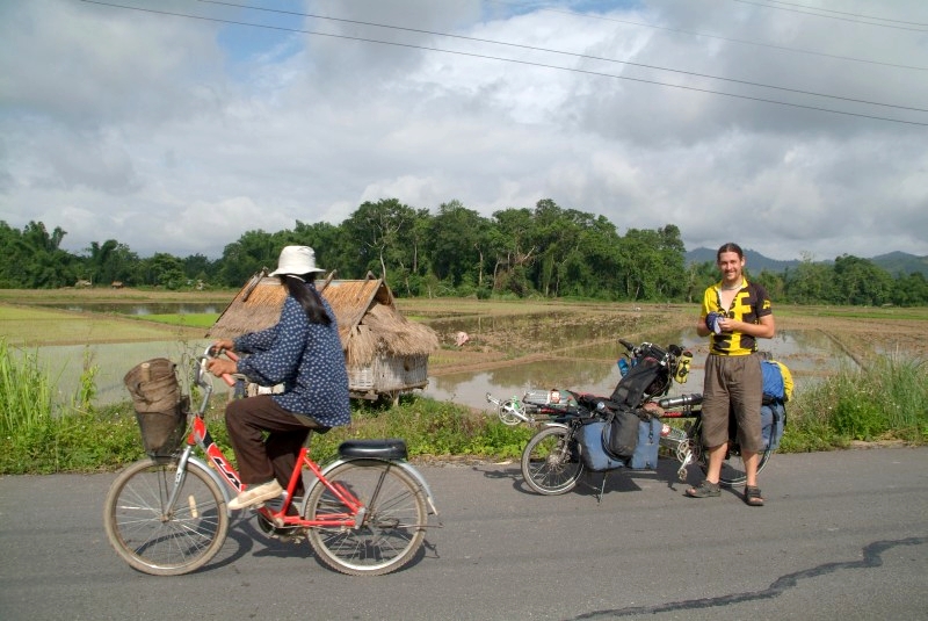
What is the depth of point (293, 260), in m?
3.418
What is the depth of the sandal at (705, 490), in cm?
511.7
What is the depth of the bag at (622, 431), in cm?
479.0
